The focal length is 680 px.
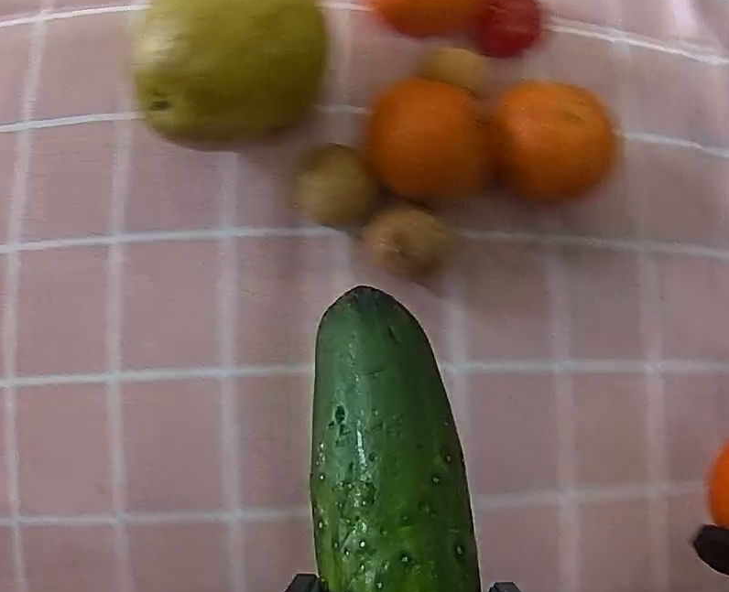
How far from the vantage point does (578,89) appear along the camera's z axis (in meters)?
0.207

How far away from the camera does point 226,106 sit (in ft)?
0.581

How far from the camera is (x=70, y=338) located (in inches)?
7.92

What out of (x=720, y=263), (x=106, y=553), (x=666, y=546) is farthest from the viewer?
(x=720, y=263)

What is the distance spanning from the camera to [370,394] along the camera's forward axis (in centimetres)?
13.4

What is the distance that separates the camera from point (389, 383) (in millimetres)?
135

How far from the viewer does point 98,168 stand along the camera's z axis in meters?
0.212

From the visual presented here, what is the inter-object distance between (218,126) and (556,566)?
0.174 meters

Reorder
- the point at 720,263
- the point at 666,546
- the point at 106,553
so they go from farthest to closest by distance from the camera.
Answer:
the point at 720,263 → the point at 666,546 → the point at 106,553

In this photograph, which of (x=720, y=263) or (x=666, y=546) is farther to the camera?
(x=720, y=263)

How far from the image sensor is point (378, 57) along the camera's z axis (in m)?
0.234

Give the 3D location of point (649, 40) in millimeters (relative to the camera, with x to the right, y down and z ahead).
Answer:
(114, -112, 255)

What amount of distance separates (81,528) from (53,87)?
0.488 feet

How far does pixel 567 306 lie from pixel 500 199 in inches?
1.69

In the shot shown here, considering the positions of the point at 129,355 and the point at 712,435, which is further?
the point at 712,435

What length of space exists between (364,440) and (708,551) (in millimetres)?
114

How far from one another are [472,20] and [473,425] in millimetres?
138

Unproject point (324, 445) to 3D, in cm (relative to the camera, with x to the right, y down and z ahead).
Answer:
(-0.8, 3.0, 13.4)

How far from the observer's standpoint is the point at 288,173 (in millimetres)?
221

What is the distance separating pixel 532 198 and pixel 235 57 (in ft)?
0.333

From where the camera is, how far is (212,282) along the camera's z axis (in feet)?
0.691

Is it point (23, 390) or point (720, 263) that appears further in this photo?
point (720, 263)

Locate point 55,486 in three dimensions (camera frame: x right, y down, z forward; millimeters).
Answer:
(-97, 55, 192)
